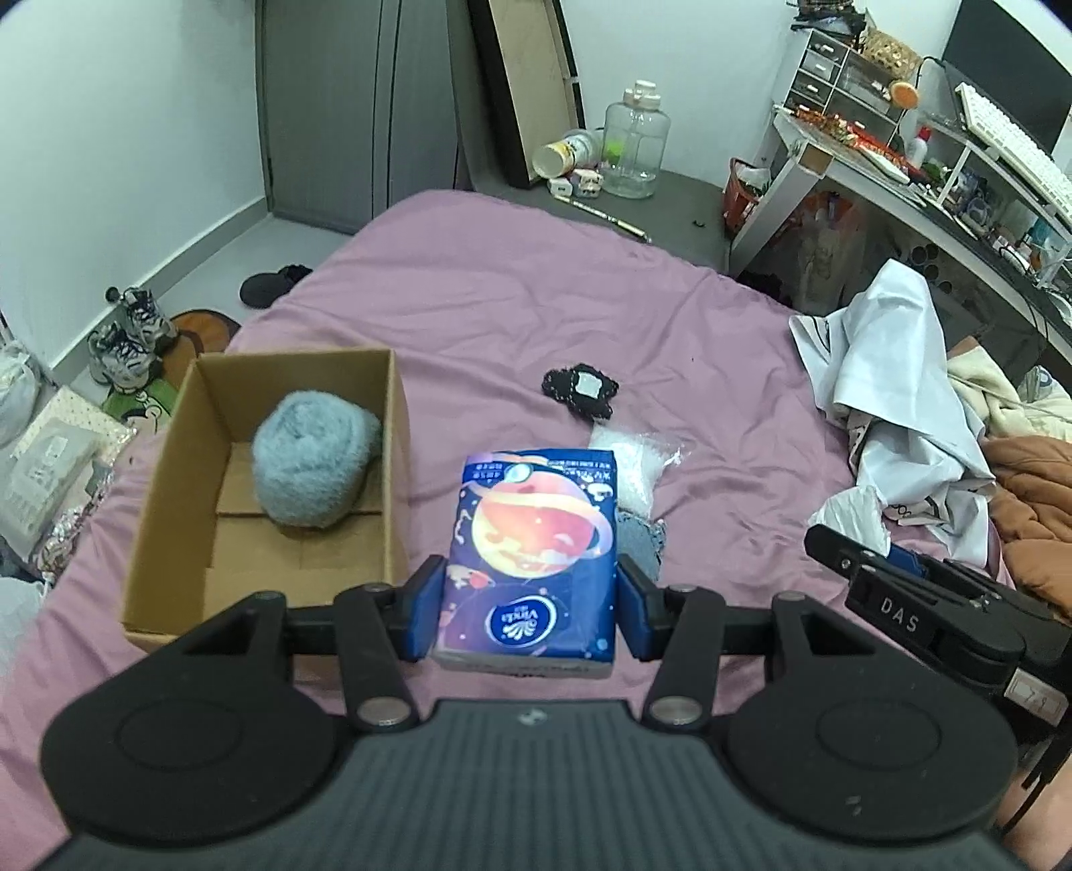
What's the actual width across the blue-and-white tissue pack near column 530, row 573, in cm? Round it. Somewhere near 5 cm.
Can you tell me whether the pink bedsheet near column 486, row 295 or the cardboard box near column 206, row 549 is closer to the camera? That's the cardboard box.
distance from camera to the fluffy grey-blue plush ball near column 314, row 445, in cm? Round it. It's roughly 29 cm from the lens.
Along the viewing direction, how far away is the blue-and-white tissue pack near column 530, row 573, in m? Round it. Roughly 0.13 m.
